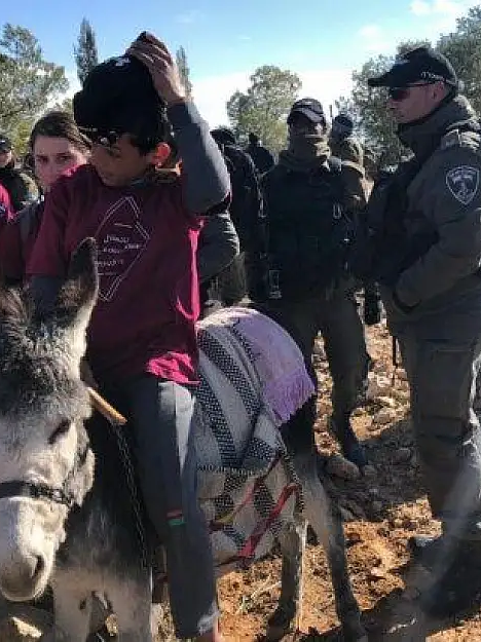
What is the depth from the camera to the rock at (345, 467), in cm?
524.6
